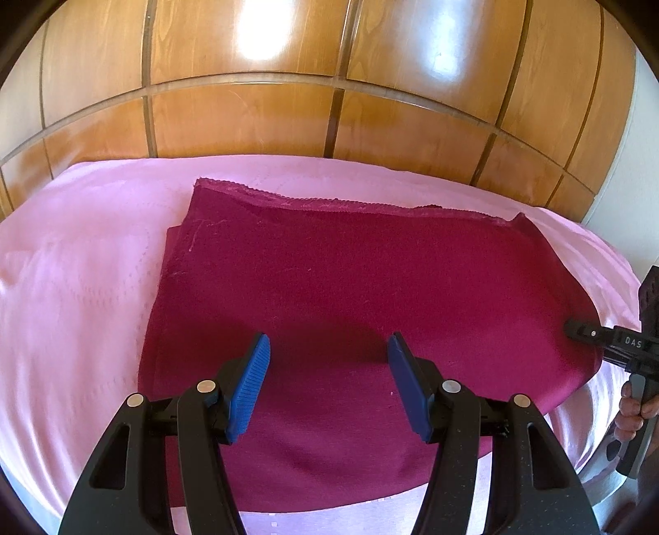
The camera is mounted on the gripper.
Q: what depth is the point at (127, 161) at
Give it in cm. Return JSON.
A: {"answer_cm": 37.0}
Q: What's the range from the camera to the point at (458, 75)? Give it in cm. Return JSON.
A: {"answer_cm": 36.5}
Q: Say the depth of the point at (220, 226). Give it in cm. Return JSON.
A: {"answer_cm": 18.0}
